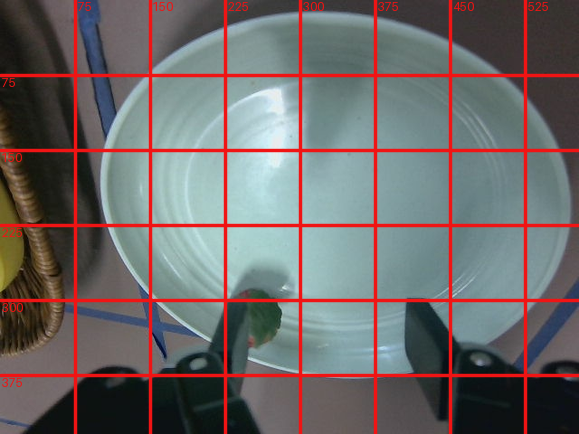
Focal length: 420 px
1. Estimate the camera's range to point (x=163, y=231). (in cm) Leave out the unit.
21.3
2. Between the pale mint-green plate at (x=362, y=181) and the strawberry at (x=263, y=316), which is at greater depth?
strawberry
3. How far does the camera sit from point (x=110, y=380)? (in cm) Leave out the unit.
9.8
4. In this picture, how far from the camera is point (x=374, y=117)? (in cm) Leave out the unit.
16.4
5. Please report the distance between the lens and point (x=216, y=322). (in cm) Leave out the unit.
24.6
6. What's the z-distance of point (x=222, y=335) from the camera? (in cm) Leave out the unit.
12.2
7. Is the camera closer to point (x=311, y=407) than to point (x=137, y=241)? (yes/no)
no
